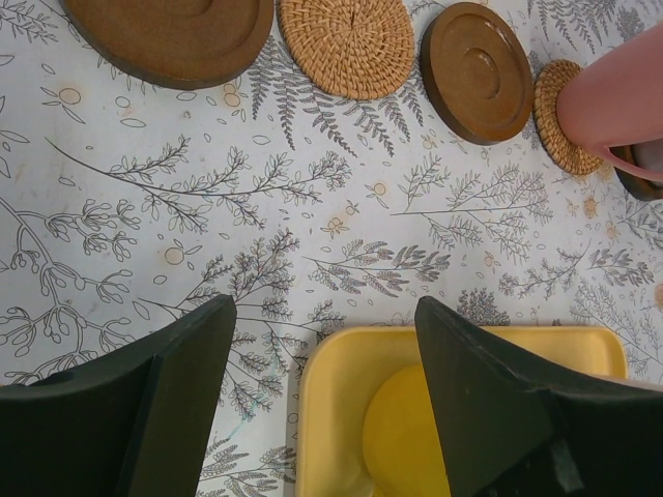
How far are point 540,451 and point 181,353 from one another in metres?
0.077

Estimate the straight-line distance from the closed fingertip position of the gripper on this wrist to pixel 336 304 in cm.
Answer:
9.5

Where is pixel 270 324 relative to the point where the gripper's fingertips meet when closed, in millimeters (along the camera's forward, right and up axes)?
(75, -31, -21)

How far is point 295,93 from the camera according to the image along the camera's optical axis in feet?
0.798

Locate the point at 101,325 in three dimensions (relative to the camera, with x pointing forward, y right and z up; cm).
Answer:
(18.7, -10.9, -3.3)

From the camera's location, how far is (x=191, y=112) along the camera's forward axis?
21.4cm

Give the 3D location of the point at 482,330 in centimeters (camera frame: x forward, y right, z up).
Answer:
(10.8, 4.0, -2.1)

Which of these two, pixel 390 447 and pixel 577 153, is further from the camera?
pixel 577 153

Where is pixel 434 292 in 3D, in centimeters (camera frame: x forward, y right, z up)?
(27.8, 7.0, -2.6)

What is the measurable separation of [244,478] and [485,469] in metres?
0.165

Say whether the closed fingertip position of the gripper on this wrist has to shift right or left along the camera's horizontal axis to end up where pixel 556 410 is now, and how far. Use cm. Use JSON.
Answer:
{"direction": "right", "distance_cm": 3.6}

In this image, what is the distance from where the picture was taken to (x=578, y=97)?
0.325 metres

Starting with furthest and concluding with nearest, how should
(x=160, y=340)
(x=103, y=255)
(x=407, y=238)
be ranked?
(x=407, y=238)
(x=103, y=255)
(x=160, y=340)

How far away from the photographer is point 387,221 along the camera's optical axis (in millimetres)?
266

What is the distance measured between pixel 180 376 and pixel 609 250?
1.355ft

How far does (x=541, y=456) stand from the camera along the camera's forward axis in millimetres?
63

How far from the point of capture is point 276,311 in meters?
0.226

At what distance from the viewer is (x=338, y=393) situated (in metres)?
0.235

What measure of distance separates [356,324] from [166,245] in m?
0.119

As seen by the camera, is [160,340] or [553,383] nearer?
[553,383]

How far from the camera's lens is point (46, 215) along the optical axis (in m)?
0.181

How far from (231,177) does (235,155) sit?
1.3 cm

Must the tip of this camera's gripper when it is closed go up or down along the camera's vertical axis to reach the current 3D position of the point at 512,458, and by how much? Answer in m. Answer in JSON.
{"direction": "down", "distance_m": 0.018}

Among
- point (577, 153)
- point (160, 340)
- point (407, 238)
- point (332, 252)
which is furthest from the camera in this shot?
point (577, 153)

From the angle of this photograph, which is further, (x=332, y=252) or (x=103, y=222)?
(x=332, y=252)

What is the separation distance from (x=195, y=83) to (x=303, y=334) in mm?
149

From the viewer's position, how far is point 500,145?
0.322 meters
